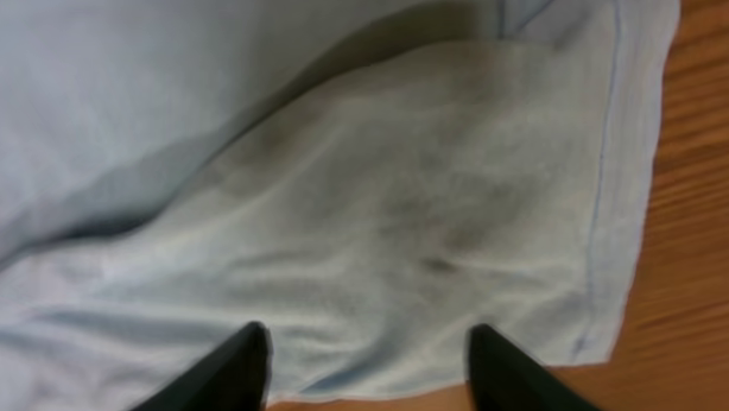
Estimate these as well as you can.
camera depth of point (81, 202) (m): 0.14
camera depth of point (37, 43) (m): 0.11
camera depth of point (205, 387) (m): 0.06
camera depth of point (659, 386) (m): 0.22
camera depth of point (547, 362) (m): 0.20
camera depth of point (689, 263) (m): 0.16
